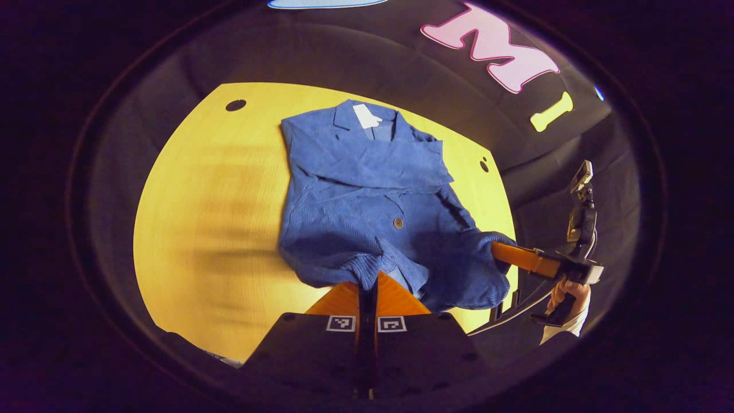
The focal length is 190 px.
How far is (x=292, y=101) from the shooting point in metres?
0.37

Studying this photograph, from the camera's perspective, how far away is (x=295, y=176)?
11.98 inches

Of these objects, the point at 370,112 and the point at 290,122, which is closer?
the point at 290,122

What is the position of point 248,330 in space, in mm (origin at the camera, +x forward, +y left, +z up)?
(197, 203, -230)

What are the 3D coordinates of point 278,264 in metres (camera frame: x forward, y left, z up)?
(0.261, 0.143, -0.096)

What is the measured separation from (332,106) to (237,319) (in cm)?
58.8

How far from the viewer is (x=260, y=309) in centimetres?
22.2

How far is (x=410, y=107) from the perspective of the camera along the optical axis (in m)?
0.50

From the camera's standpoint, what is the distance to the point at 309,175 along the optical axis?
1.015ft

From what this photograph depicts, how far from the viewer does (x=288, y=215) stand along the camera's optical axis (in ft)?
0.91

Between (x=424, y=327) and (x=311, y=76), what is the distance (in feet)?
1.91

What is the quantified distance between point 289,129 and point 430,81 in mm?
405

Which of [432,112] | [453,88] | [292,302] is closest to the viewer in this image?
[292,302]

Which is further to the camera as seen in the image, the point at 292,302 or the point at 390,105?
the point at 390,105

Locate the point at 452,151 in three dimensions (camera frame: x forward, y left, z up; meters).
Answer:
(0.520, -0.276, 0.221)

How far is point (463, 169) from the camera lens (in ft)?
1.69

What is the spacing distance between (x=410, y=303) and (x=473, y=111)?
25.78 inches

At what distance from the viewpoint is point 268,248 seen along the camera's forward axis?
0.26 meters

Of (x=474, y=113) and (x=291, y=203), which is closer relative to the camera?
(x=291, y=203)

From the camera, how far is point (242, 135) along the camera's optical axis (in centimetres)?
30.7

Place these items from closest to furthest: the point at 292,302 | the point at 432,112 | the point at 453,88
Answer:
the point at 292,302 → the point at 453,88 → the point at 432,112

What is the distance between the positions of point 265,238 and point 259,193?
0.09 meters
